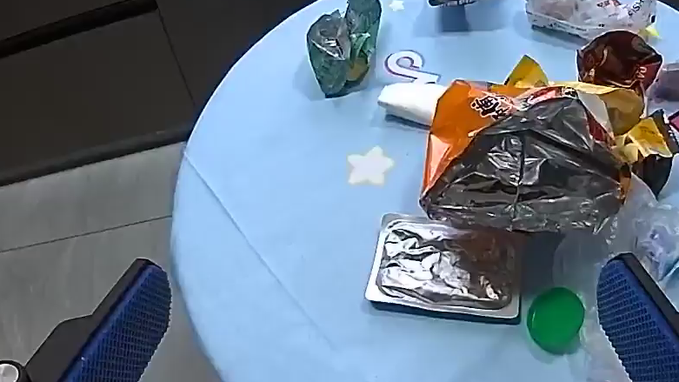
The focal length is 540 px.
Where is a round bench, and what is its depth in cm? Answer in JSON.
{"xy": [315, 370], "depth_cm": 30.0}
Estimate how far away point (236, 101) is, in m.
0.469
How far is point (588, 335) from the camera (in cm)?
30.6
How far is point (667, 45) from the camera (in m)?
0.494
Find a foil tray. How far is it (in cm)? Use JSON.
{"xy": [445, 265], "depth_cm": 34.0}
